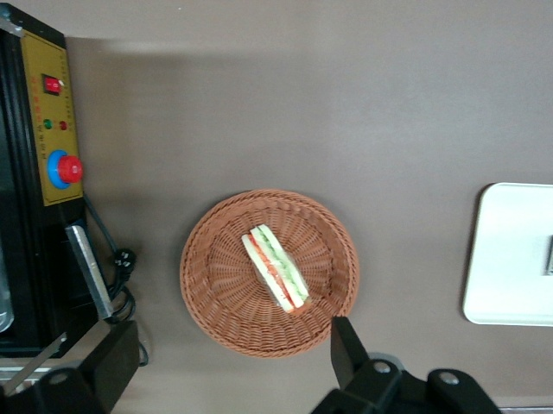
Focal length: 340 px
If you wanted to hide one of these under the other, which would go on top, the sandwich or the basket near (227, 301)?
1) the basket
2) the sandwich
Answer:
1
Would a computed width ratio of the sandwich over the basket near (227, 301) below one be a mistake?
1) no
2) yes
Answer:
1
